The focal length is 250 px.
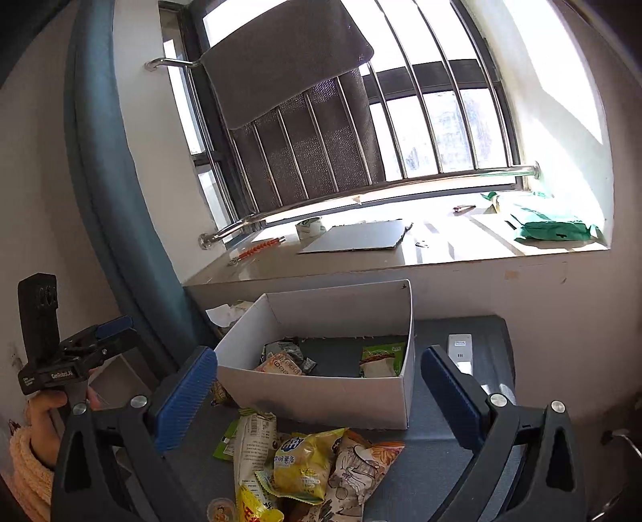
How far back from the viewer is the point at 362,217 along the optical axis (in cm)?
83.9

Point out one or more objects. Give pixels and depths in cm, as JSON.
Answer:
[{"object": "white remote", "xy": [460, 353], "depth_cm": 33.0}, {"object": "orange-and-white snack packet", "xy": [279, 364], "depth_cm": 39.2}, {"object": "green packet", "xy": [381, 361], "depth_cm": 35.6}, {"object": "white cardboard box", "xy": [321, 392], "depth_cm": 26.6}]

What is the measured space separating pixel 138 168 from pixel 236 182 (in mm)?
480

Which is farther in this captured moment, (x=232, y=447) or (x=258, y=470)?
(x=232, y=447)

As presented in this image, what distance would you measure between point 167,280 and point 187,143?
0.593 meters

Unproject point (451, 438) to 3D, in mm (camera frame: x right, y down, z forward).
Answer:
(172, 205, 230)

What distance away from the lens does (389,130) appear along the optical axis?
0.681m

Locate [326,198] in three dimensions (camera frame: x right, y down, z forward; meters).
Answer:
(0.039, -0.293, 0.895)

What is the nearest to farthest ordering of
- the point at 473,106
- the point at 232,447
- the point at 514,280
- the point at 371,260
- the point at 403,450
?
the point at 403,450 < the point at 232,447 < the point at 514,280 < the point at 371,260 < the point at 473,106

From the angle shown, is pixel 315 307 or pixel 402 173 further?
pixel 402 173

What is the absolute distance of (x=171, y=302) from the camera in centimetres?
66.5

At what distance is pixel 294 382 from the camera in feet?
0.896

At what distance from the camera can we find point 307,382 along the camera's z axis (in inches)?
10.47

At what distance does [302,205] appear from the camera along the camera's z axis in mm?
940

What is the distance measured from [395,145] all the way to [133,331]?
0.829 m

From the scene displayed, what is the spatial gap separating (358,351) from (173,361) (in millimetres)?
696

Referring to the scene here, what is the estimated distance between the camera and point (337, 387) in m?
0.253

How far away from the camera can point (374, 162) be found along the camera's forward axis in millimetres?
774
